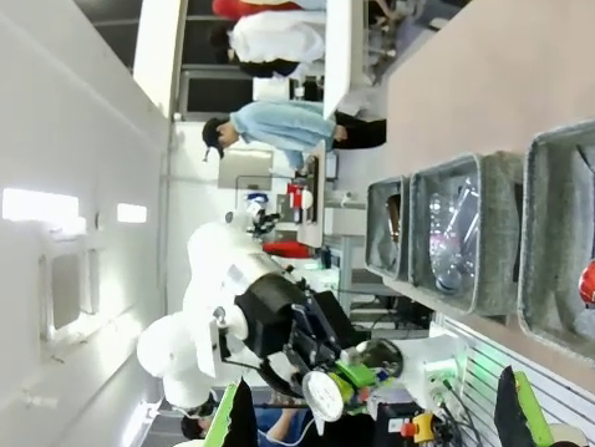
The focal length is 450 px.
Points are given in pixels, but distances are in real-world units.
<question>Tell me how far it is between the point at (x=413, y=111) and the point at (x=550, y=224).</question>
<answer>Approximately 0.66 m</answer>
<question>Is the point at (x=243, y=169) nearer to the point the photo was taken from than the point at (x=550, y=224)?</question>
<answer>Nope</answer>
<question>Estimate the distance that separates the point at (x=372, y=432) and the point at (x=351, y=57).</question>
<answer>Approximately 2.12 m</answer>
